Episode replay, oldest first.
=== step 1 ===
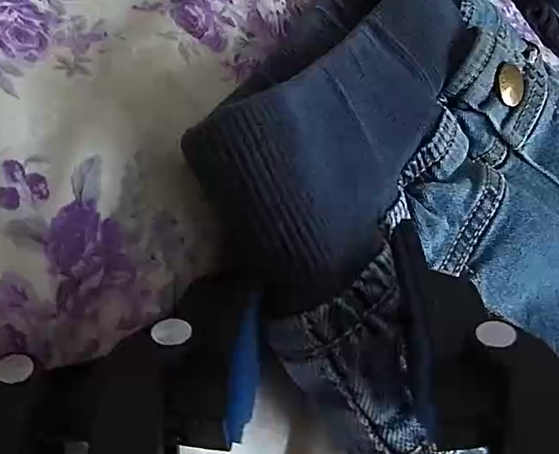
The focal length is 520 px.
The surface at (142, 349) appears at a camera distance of 80 mm.
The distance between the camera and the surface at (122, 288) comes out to 94 mm.
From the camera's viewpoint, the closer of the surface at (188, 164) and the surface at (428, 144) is the surface at (188, 164).
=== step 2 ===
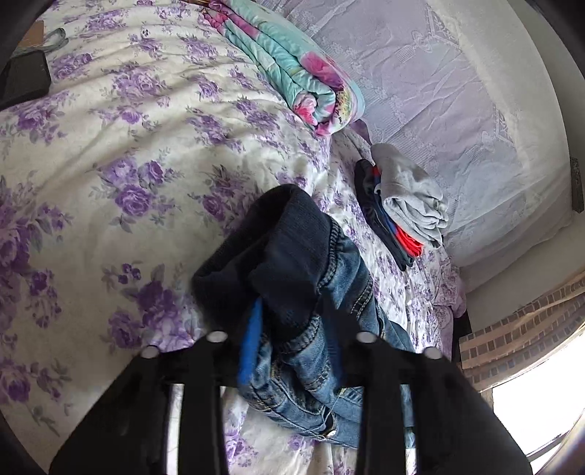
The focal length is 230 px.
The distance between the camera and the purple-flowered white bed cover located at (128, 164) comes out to 100 mm.
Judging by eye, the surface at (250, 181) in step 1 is 102 mm from the camera.
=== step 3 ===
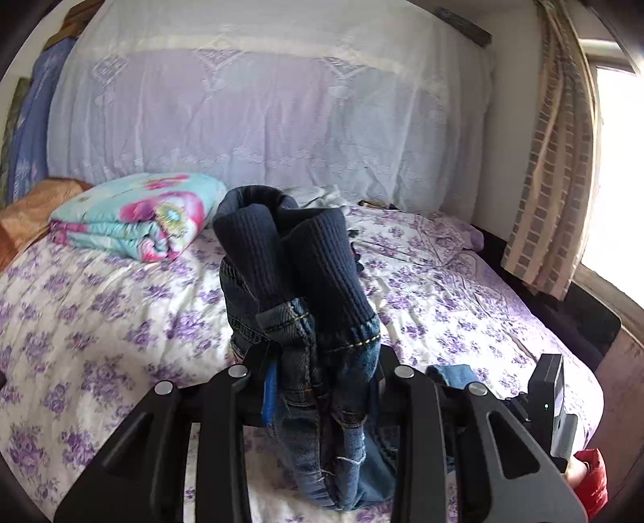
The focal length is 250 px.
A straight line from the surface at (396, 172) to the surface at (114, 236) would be 873 mm long.
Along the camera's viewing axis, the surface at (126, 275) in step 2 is 81 mm out.
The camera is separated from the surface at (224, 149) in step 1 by 102 mm.
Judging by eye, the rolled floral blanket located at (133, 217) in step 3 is 400 mm from the camera.
